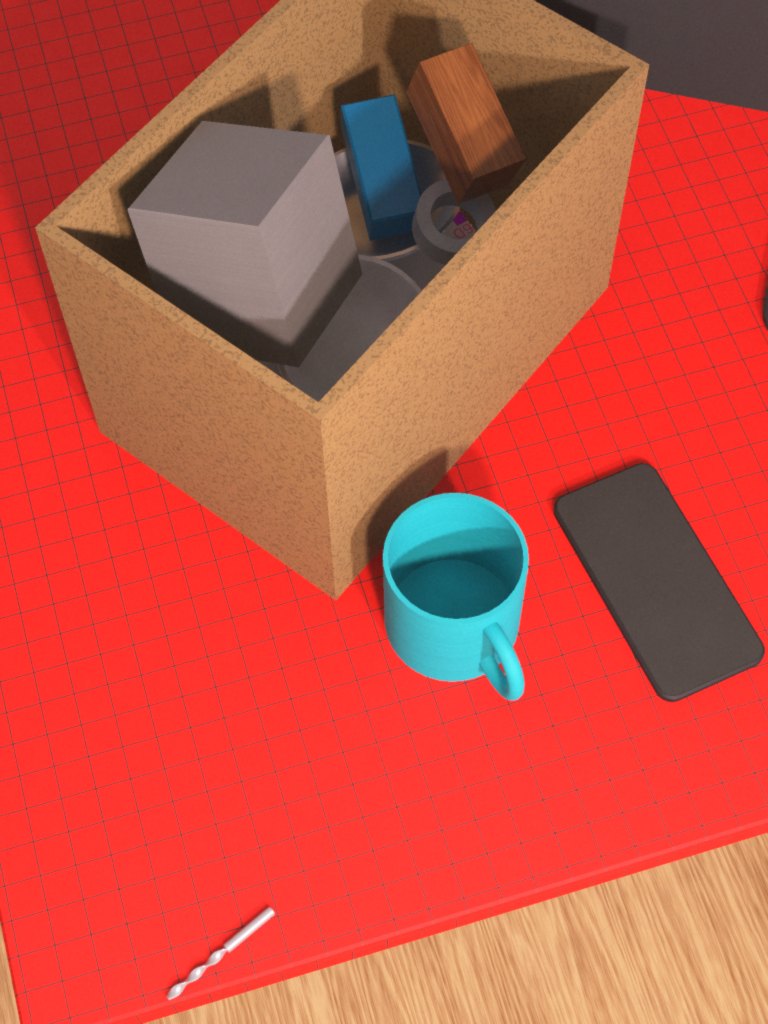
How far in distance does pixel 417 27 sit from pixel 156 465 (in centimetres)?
32.5

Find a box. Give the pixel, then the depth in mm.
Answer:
[251, 237], 886 mm

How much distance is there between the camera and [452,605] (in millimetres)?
1040

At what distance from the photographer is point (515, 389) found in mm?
1110

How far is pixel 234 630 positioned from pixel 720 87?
456 millimetres

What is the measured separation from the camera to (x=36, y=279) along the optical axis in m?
1.16

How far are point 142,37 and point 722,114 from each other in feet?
1.44

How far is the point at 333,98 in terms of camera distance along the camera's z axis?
109.3 cm

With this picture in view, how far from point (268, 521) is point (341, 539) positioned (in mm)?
56

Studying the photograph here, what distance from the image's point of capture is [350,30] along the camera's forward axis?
1060 millimetres

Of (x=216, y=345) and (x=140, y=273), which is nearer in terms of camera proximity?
(x=216, y=345)

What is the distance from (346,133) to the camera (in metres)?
1.05

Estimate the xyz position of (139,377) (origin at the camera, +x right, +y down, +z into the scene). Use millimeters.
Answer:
(-143, -79, 979)

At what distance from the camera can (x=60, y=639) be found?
1036 millimetres

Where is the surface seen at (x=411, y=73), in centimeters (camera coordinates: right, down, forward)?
(1.8, -29.0, 110.4)

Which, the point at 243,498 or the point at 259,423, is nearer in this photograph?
the point at 259,423

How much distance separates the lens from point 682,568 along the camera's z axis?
104.6cm

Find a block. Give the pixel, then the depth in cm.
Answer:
[381, 165], 104.1 cm

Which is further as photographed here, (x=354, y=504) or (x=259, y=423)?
(x=354, y=504)
